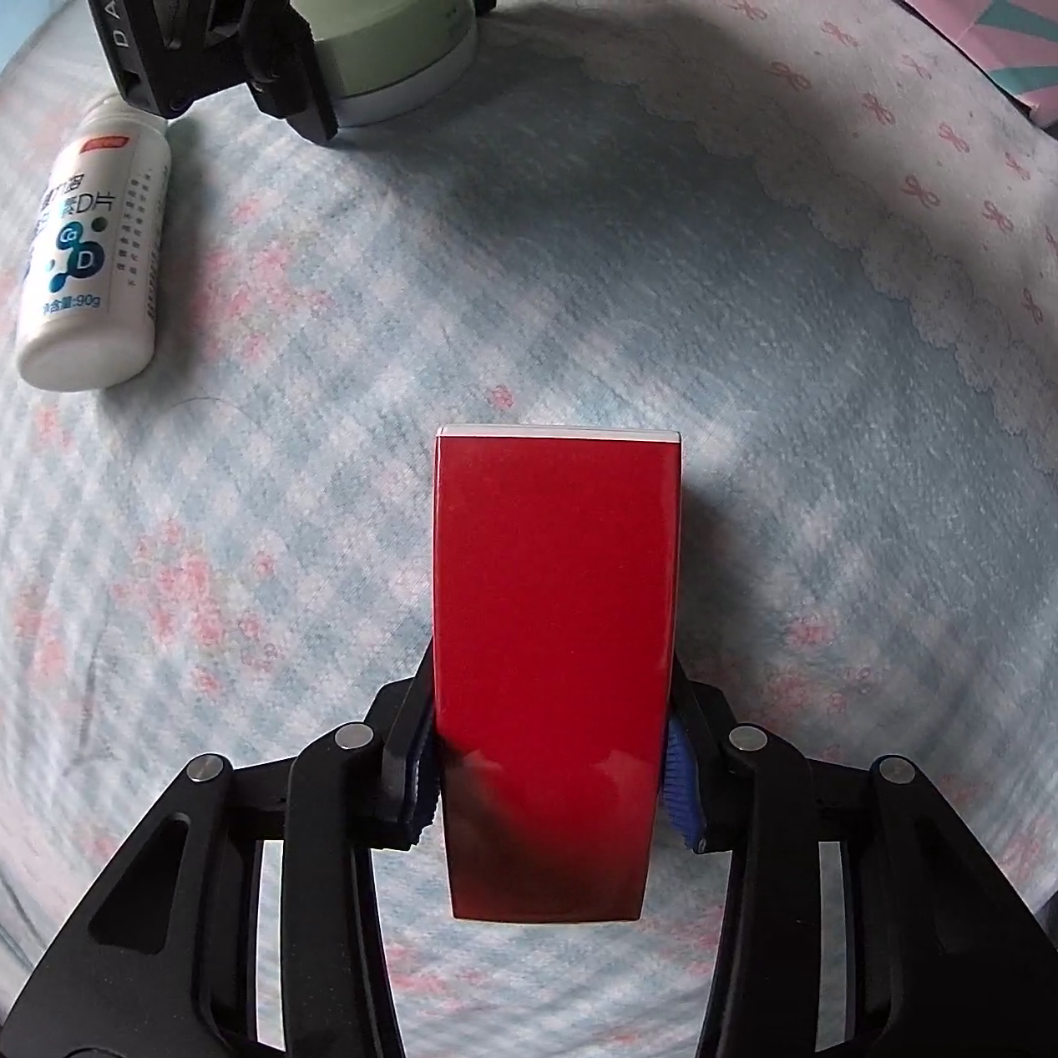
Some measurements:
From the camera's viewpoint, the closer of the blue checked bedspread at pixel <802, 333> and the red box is the red box.
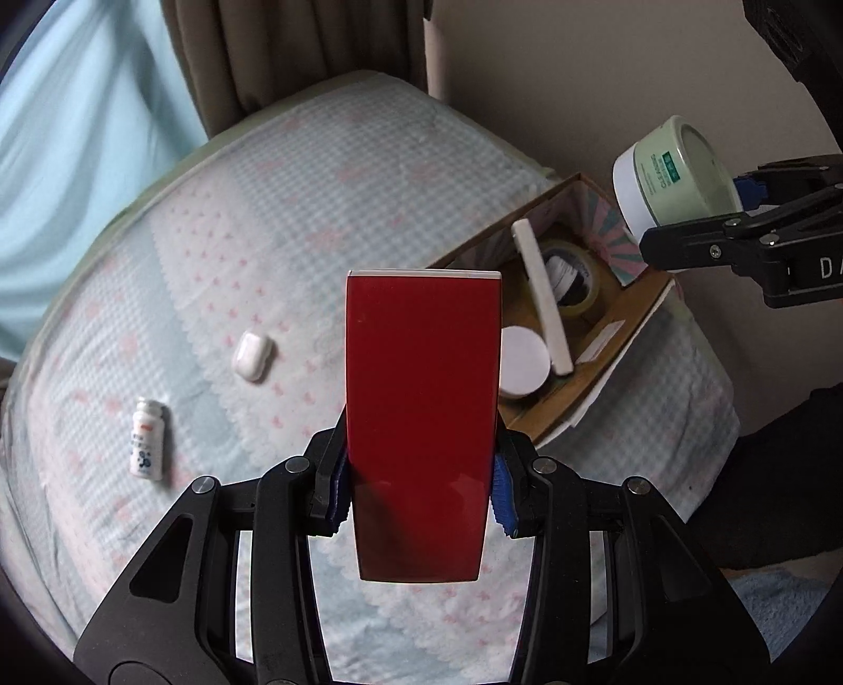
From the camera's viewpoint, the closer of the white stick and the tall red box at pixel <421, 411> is the tall red box.
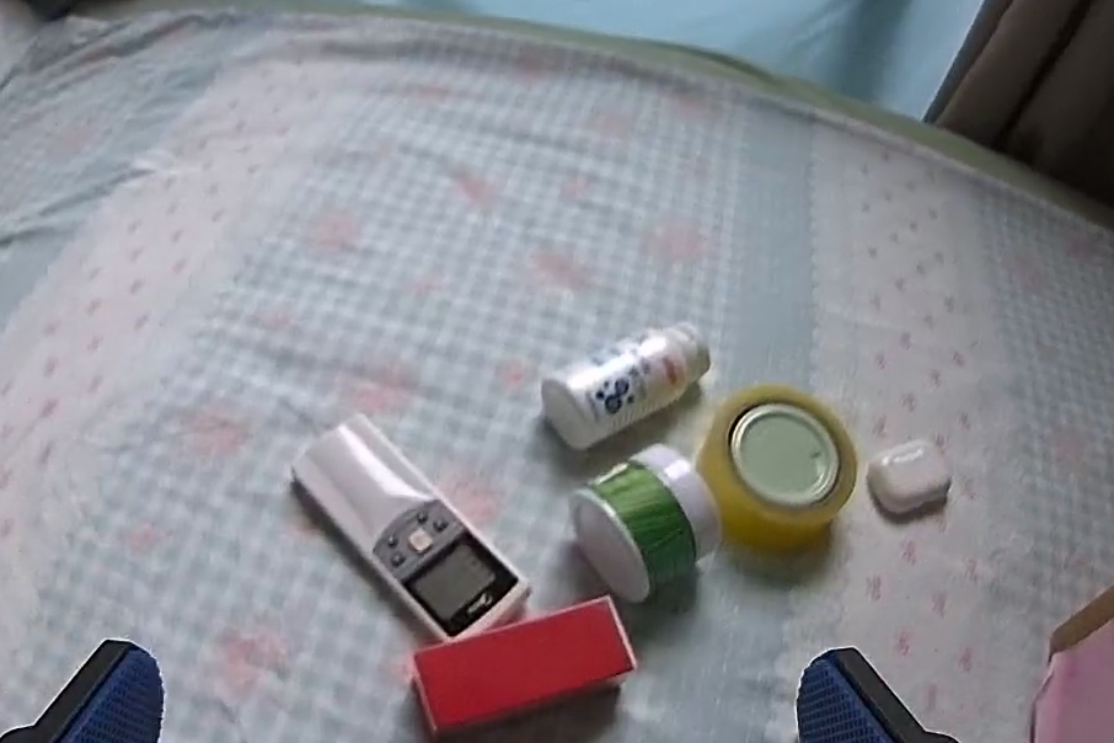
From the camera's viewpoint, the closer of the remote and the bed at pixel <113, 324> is the remote.
